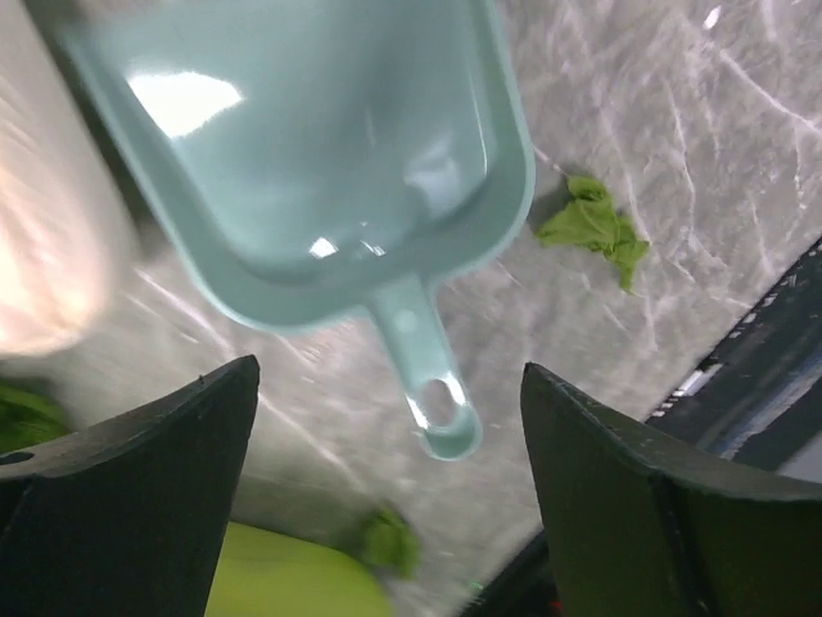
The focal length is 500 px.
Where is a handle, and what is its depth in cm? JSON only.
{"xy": [403, 314], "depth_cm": 22.0}
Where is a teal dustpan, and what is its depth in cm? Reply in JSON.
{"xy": [329, 154], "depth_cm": 20.5}
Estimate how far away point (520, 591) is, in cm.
33.8
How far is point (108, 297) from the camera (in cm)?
17.8
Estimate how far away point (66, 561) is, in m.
0.067
